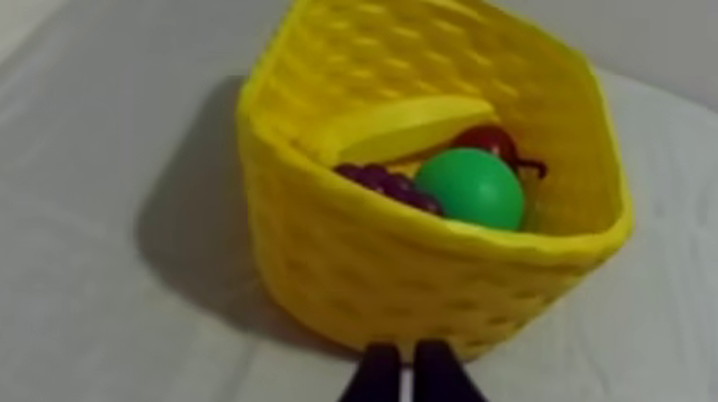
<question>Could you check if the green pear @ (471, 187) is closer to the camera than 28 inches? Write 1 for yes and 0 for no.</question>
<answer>1</answer>
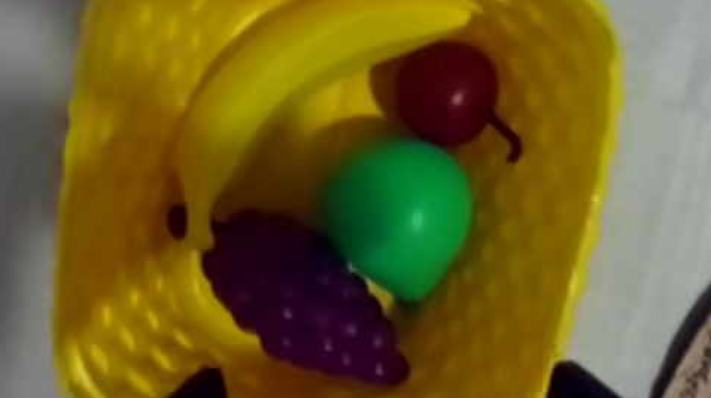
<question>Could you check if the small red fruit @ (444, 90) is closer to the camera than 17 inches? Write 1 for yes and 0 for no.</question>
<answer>1</answer>
